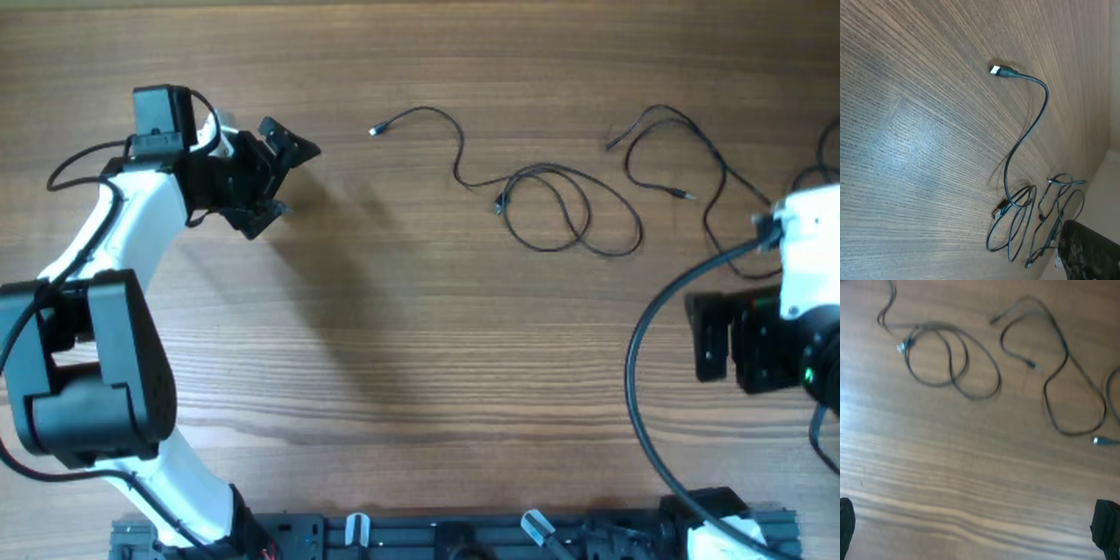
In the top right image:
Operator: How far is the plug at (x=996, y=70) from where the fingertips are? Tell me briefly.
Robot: It measures 16.3cm.
